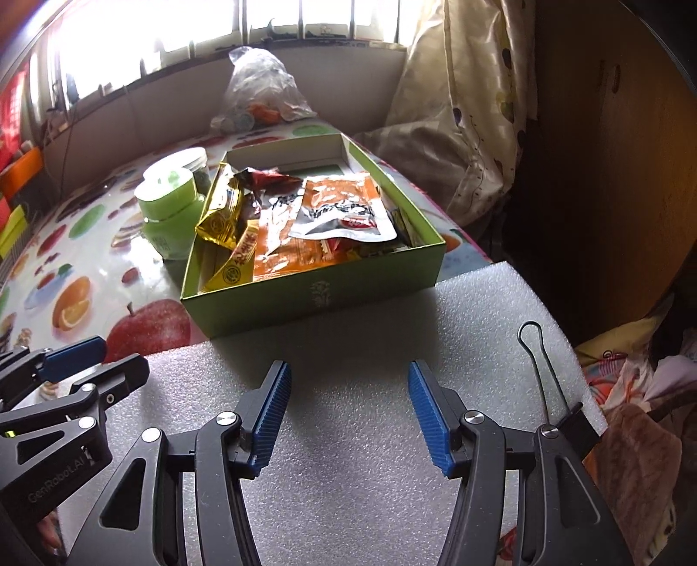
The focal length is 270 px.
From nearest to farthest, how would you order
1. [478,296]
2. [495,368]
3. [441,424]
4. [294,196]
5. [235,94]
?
[441,424]
[495,368]
[478,296]
[294,196]
[235,94]

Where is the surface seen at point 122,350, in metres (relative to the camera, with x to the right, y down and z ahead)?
(-0.155, 0.037, 0.134)

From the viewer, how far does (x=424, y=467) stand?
0.10m

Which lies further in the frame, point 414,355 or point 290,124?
point 290,124

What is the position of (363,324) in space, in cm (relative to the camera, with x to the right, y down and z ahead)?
(0.9, 1.5, 14.8)

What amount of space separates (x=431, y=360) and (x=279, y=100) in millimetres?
526

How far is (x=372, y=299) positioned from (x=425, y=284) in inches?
1.36

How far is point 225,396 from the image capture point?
4.61 inches

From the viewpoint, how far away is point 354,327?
0.15 m

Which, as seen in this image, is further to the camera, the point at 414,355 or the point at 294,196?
the point at 294,196

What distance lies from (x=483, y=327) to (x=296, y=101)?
537 mm

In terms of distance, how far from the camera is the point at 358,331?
0.14 meters

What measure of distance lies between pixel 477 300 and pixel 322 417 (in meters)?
0.12

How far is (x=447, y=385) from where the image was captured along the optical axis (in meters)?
0.12

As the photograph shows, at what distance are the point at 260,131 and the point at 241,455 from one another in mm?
564

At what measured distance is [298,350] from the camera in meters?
0.14

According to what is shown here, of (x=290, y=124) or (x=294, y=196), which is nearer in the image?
(x=294, y=196)

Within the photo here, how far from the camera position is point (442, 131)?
514 mm

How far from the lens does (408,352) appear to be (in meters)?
0.14

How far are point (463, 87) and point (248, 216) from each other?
0.57 metres

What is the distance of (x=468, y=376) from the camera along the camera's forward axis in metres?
0.12

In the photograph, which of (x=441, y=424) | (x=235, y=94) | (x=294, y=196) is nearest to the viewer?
(x=441, y=424)

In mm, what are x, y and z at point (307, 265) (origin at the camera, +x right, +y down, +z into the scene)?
(-22, -17, 149)
